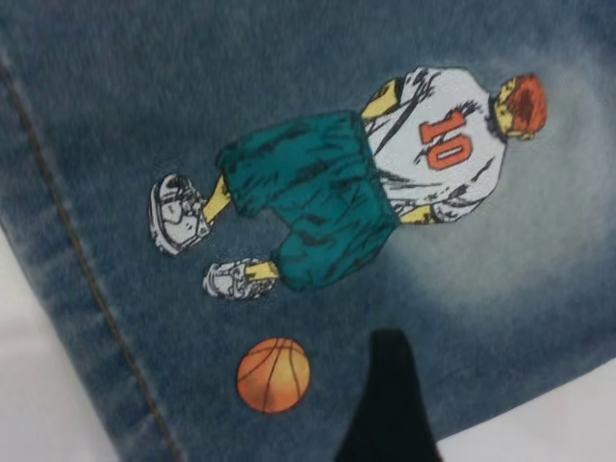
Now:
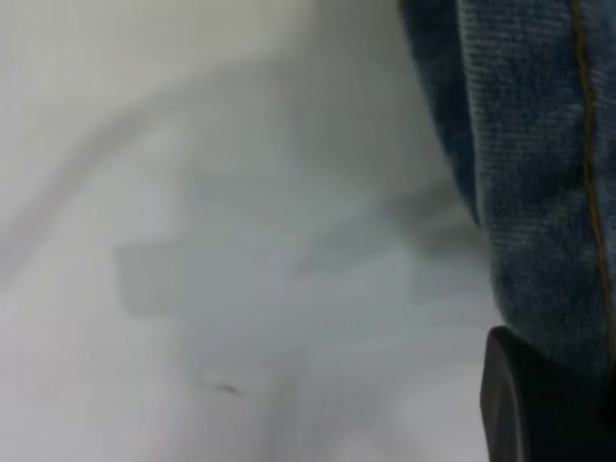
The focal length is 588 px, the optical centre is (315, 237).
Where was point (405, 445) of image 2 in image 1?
out of view
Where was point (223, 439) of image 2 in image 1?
out of view
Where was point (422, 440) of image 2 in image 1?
out of view
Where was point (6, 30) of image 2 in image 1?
out of view
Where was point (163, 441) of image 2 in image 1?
out of view
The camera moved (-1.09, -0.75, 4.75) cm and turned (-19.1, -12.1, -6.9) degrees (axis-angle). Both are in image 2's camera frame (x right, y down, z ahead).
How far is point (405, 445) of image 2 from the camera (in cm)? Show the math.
Match in image 1: out of view, so can't triangulate
Depth ≈ 16.4 cm
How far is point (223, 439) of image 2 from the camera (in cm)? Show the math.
Match in image 1: out of view, so can't triangulate
Depth ≈ 16.6 cm
